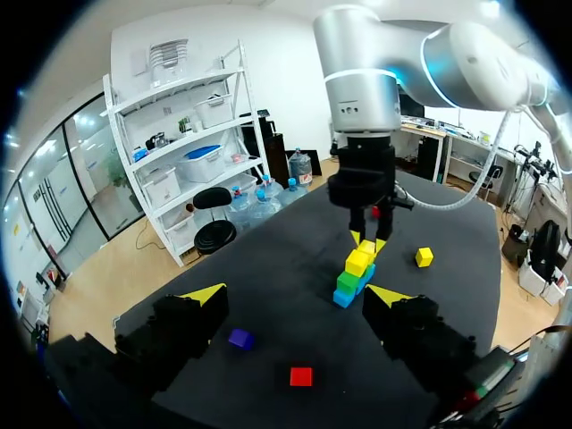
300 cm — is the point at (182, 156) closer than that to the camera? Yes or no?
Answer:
Yes.
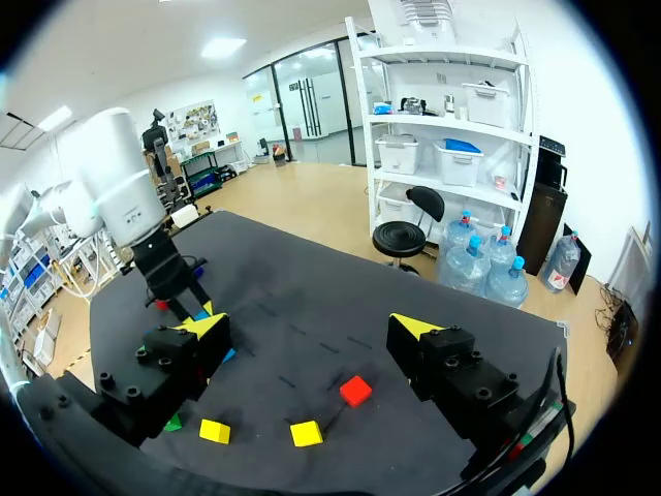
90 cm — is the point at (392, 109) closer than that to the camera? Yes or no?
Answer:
No.
